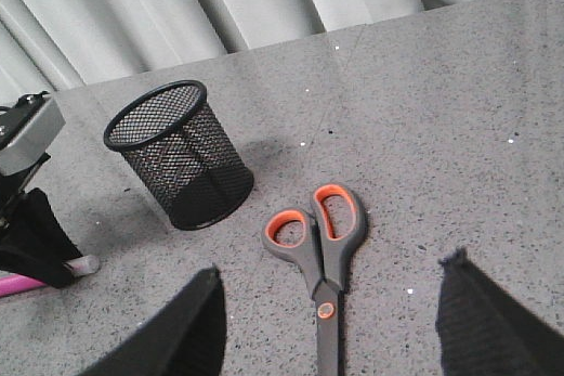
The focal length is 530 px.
(1) Distance, please: fingertips to the scissors. Use cm. Number only.
Solution: 24.7
